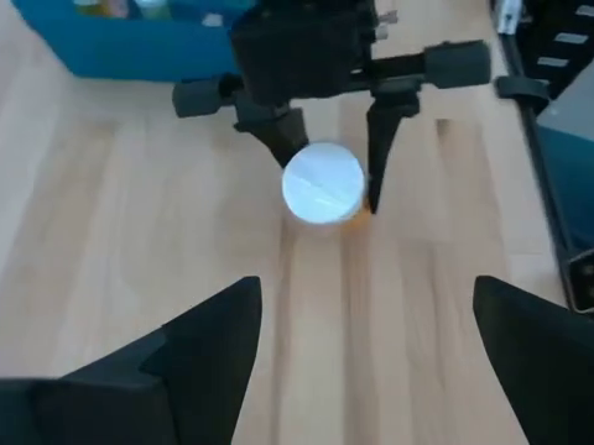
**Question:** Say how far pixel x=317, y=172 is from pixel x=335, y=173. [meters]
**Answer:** Roughly 0.010 m.

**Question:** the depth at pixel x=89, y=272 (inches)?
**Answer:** 11.5 in.

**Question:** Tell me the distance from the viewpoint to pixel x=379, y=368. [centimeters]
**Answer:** Estimated at 27.1 cm.

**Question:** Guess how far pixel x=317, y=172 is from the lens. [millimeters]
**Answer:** 222 mm from the camera.

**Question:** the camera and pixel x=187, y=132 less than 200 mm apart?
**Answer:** No.

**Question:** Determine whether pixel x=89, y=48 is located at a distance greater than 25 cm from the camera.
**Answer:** Yes.

